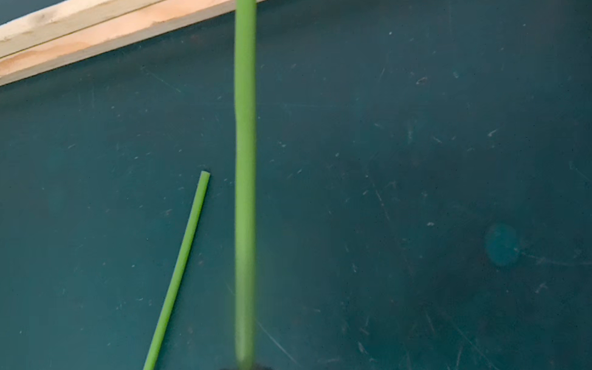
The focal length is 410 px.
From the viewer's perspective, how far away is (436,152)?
0.191 metres

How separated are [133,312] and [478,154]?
0.586ft

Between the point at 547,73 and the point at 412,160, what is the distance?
0.063m

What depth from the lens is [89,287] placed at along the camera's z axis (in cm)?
21.8

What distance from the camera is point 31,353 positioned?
0.711ft

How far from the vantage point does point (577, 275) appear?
6.60 inches

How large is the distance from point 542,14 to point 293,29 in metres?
0.114

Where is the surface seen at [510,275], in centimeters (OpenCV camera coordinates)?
(8.0, 3.2, 17.3)

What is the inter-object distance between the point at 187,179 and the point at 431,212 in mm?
122

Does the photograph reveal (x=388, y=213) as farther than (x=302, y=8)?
No

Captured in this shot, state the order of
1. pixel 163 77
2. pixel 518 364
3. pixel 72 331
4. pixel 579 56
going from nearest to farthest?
pixel 518 364, pixel 579 56, pixel 72 331, pixel 163 77

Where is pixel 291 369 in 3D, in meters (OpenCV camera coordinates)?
(-0.003, 0.074, 0.182)

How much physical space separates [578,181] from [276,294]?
127 millimetres

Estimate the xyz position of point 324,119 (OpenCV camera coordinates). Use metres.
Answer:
(0.013, -0.031, 0.208)

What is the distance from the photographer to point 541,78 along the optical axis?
0.618ft

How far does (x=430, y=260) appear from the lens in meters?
0.180

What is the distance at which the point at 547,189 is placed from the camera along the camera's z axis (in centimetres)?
17.7

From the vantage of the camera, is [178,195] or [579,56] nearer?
[579,56]

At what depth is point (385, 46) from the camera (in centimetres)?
21.0

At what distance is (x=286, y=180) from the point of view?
0.205m

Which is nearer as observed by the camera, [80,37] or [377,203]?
[377,203]

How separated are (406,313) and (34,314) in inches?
7.99

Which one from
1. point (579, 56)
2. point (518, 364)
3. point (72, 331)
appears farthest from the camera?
point (72, 331)
